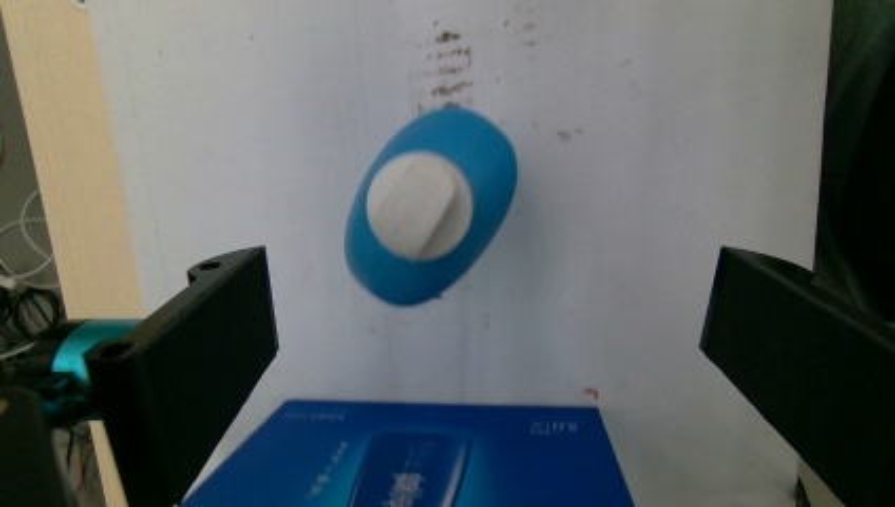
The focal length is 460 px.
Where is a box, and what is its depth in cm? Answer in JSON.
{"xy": [336, 453], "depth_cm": 29.3}
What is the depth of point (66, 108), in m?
0.370
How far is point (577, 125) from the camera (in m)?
0.308
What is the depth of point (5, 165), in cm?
111.1
